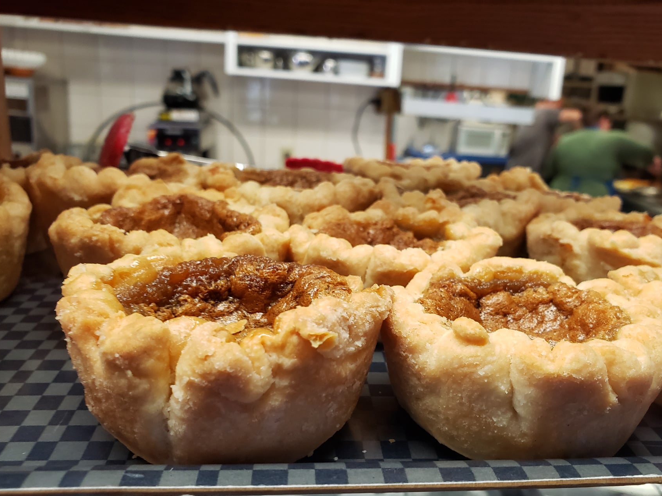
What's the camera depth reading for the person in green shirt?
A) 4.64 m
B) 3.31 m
B)
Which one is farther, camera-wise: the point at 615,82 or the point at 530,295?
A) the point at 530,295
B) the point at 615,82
B)
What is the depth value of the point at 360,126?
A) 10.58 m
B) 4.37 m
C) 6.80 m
B)
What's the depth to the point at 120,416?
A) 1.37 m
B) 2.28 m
A)
